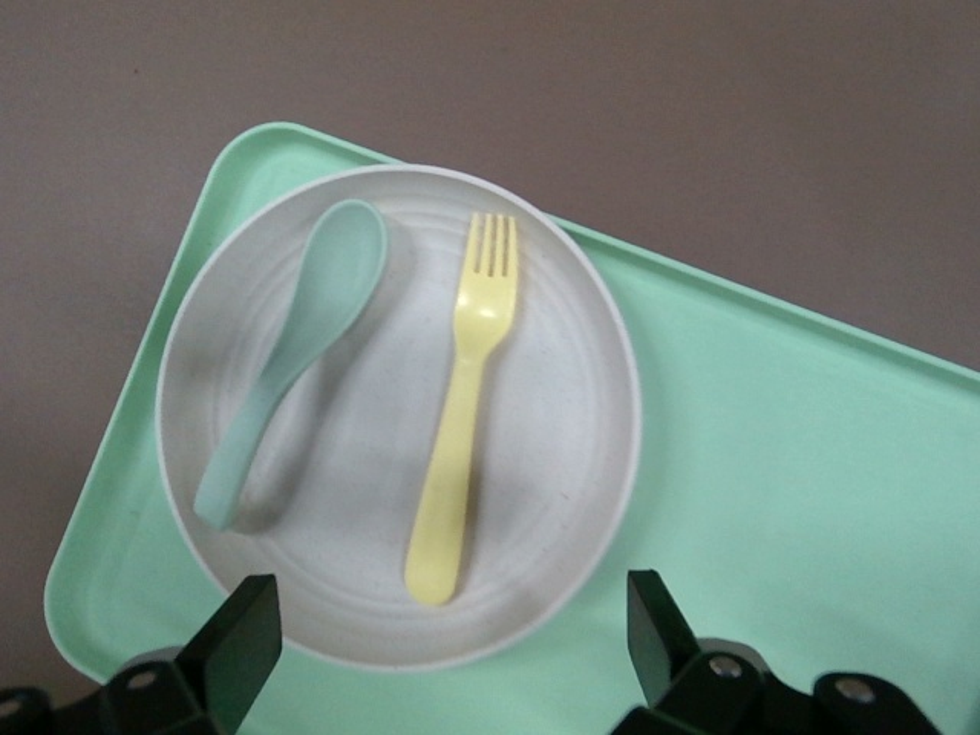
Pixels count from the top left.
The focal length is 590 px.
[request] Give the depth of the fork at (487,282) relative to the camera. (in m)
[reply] ~0.237 m.
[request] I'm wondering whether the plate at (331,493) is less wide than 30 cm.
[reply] Yes.
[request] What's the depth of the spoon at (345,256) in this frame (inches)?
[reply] ~9.6 in.
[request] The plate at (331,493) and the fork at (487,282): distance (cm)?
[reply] ~11.1 cm.
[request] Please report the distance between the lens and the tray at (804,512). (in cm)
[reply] ~22.6 cm.
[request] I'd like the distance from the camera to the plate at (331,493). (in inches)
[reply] ~9.9 in.
